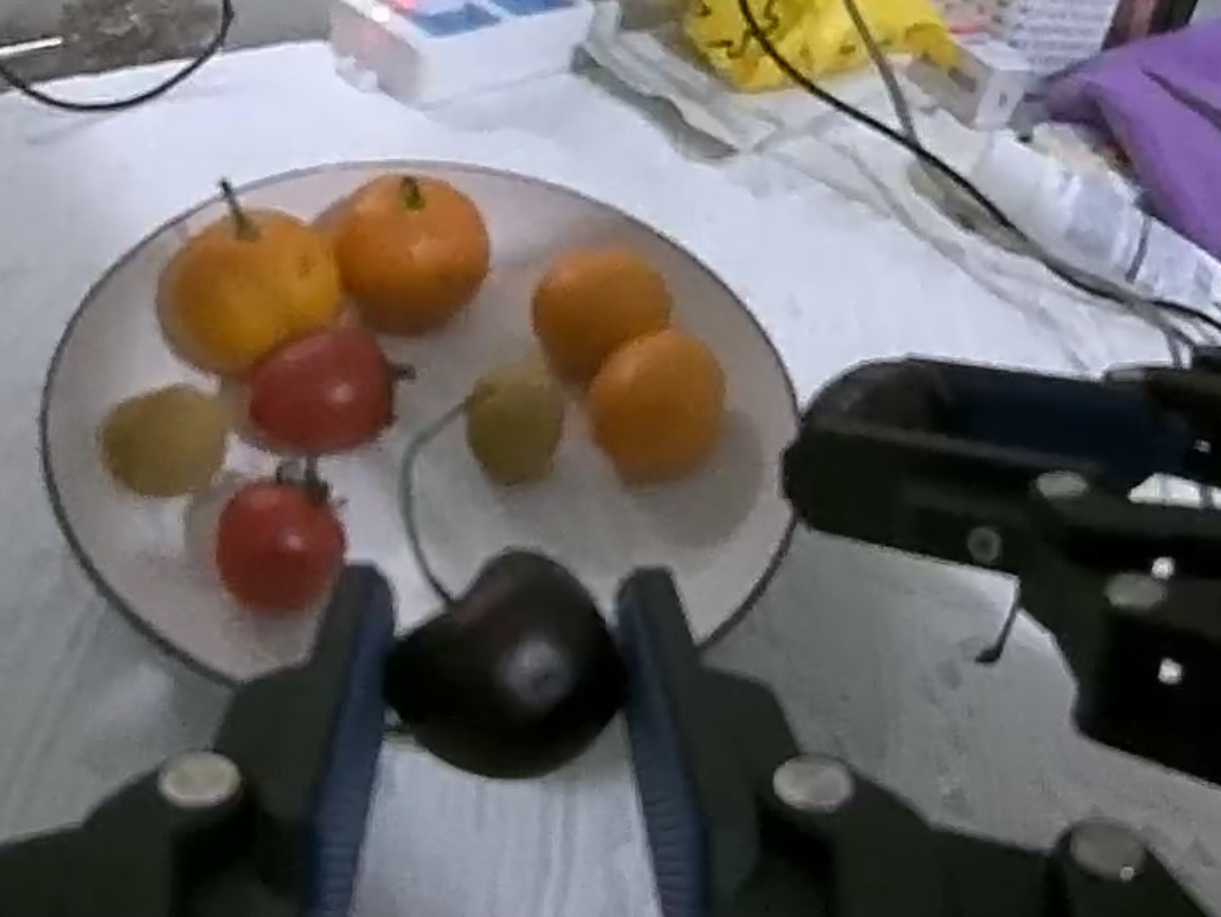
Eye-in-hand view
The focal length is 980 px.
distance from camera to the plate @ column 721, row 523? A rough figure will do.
219 mm

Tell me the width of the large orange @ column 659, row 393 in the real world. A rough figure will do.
34 mm

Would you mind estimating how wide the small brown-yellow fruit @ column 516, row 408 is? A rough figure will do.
23 mm

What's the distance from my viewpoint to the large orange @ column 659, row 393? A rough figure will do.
224 mm

